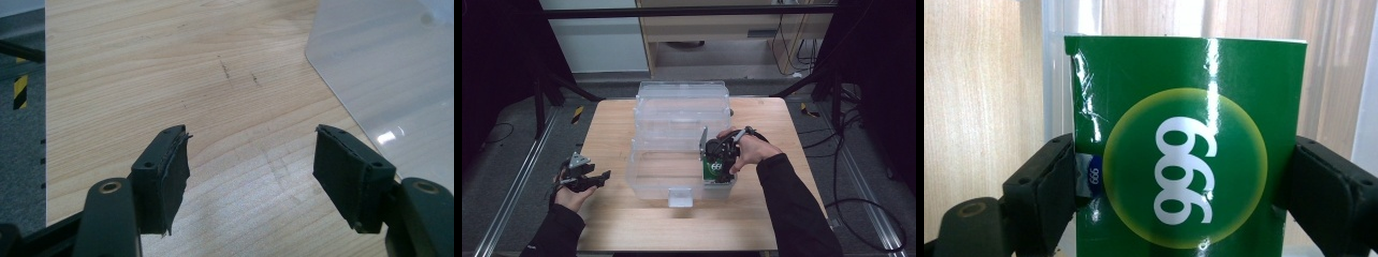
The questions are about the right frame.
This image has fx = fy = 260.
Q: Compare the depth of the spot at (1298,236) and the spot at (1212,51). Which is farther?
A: spot at (1298,236)
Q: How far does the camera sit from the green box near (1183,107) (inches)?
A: 3.1
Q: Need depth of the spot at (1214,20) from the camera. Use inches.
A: 7.5
